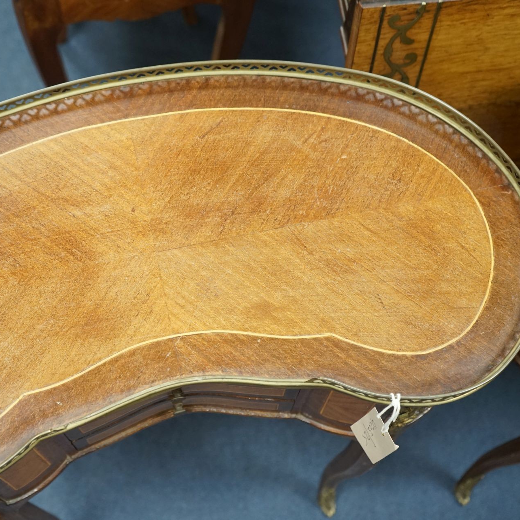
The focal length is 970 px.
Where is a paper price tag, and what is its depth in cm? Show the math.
Position in the image: (373, 436)
Endpoints: (363, 416), (383, 457)
Size in pixels = √((383 − 363)² + (457 − 416)²) = 46 px
Actual size ≈ 3.6 cm
Depth = focal length × actual size ÷ size in pixels = 970 × 3.6 ÷ 46 = 75.9 cm
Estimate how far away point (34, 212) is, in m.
0.833
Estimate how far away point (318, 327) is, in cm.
77.2
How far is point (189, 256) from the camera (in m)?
0.806
